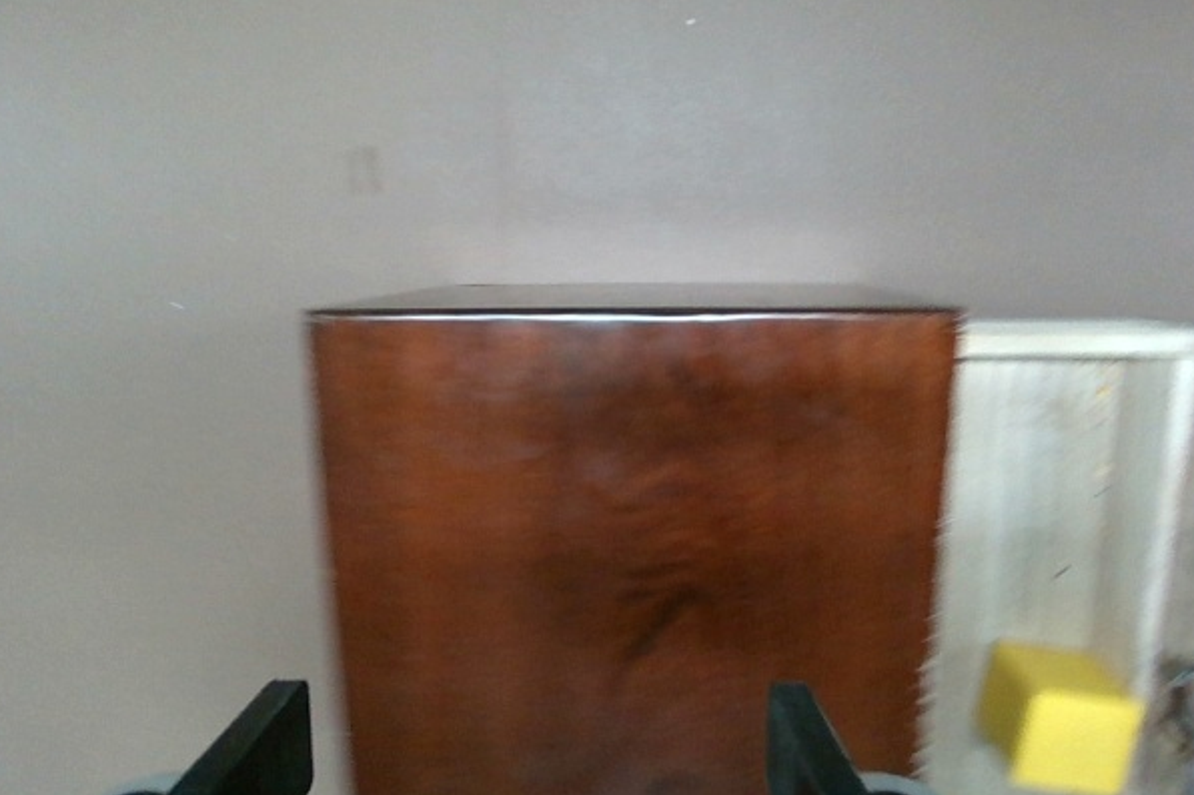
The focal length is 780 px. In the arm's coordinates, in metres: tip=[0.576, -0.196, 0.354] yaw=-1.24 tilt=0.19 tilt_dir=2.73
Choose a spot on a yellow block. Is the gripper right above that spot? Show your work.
Yellow block: at (1060, 719)
Spot straight below the gripper: (611, 477)
Error right in the image ≈ 0.200 m
Error up in the image ≈ -0.125 m
Image right, in the arm's axes = (cos(yaw), sin(yaw)) = (cos(-1.24), sin(-1.24)) = (0.325, -0.946)
Image up, in the arm's axes = (-sin(yaw), cos(yaw)) = (0.946, 0.325)
Move = error right × image right + error up × image up = 0.200 × (0.325, -0.946) + (-0.125) × (0.946, 0.325) = (-0.053, -0.230) m
New position = tip + move = (0.576, -0.196) + (-0.053, -0.230) = (0.523, -0.426) m
Length of the move = √((-0.053)² + (-0.230)²) = 0.236 m
Lined up (within 0.02 m)? 0.236 ≥ 0.02, so no
